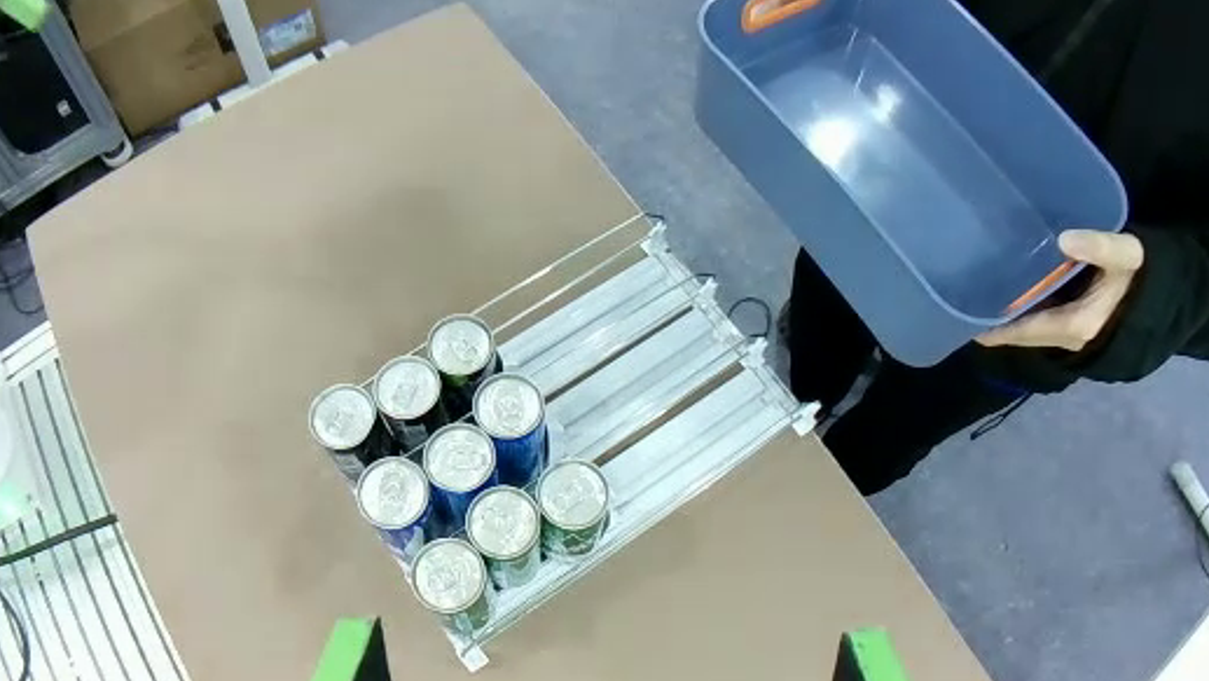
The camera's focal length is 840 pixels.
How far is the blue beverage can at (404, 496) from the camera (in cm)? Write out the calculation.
Physical span ≈ 4.9 cm
Edge pixels: (375, 526), (425, 476)
Apparent span = √((425 - 375)² + (526 - 476)²) = 71 px
Distance = focal length · physical span / apparent span = 840 · 4.9 / 71 = 58.0 cm
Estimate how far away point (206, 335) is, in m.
0.768
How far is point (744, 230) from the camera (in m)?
1.904
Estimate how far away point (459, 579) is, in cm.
55.7
